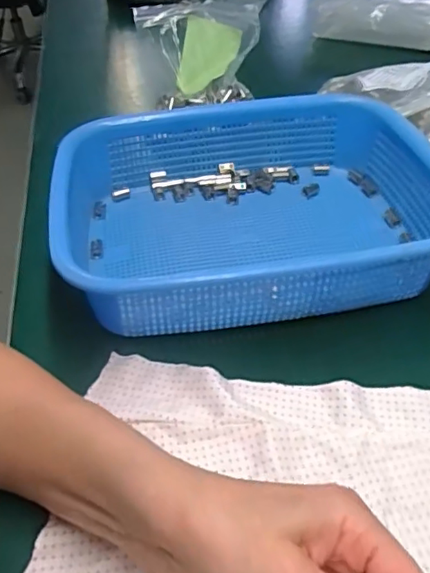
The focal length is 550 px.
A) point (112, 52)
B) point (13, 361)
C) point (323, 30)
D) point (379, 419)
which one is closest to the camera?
point (13, 361)

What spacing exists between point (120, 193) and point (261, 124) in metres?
0.142

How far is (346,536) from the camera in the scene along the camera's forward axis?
23.8 centimetres

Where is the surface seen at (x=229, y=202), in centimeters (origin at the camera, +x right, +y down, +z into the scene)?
(1.3, -7.5, 47.8)

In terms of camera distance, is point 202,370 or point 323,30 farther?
point 323,30

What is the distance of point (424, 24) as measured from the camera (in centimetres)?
67.6

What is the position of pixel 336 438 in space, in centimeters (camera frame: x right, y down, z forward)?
(6.8, 8.3, 33.8)

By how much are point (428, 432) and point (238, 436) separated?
10.9cm

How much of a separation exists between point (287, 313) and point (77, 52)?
1.798 feet

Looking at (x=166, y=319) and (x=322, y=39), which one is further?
(x=322, y=39)

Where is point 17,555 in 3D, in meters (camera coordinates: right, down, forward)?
(-0.099, 0.130, 0.294)

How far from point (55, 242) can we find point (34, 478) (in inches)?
5.25

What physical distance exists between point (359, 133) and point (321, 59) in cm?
37.6

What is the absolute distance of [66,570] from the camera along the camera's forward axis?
291 mm

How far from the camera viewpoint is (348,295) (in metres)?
0.379

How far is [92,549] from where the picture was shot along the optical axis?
0.975 feet

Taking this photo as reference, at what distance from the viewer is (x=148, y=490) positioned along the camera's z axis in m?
0.245

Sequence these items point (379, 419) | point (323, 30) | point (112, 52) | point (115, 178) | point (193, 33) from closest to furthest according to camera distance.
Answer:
point (379, 419)
point (115, 178)
point (193, 33)
point (112, 52)
point (323, 30)

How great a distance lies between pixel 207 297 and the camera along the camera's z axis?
351mm

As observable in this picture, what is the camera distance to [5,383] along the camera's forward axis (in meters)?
0.302

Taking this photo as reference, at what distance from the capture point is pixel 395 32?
2.257 ft

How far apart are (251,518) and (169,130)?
1.090 ft
